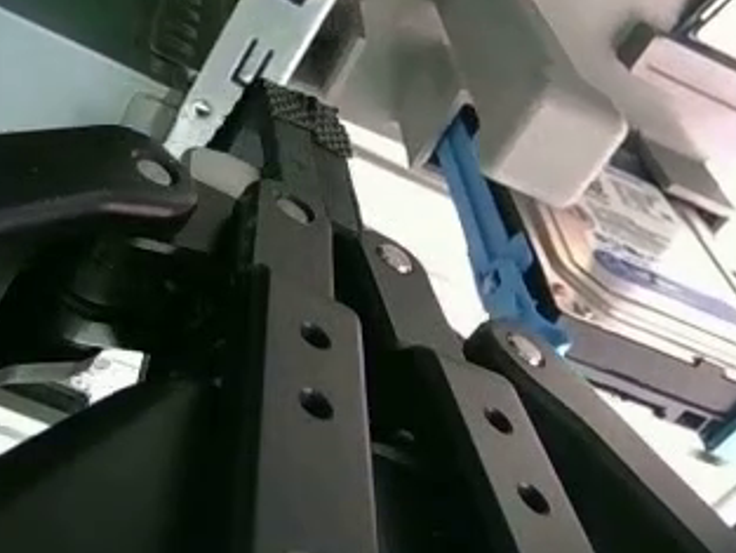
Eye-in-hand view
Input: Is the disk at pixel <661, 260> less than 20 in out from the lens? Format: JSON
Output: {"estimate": true}
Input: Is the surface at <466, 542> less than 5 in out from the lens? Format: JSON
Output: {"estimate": true}
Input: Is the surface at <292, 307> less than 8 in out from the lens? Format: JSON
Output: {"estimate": true}
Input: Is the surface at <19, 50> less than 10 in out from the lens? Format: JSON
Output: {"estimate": true}
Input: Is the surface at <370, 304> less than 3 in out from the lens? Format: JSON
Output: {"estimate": false}
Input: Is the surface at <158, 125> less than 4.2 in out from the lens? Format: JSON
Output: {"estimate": false}
